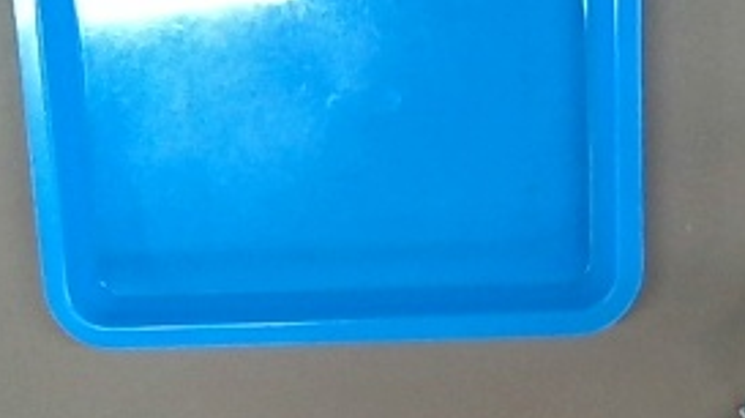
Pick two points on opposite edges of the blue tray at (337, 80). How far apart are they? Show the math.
Actual size ≈ 33.6 cm
Edge pixels: (27, 110), (641, 82)
Size in the image = √((641 − 27)² + (110 − 82)²) = 615 px
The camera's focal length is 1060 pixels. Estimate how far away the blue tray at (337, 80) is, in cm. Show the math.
Depth = focal length × actual size / size in the image = 1060 × 33.6 / 615 = 57.9 cm
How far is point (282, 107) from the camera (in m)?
0.600
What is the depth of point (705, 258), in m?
0.607
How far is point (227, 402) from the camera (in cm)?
63.1
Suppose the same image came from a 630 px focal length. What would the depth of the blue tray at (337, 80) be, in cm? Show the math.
Depth = focal length × actual size / size in the image = 630 × 33.6 / 615 = 34.4 cm
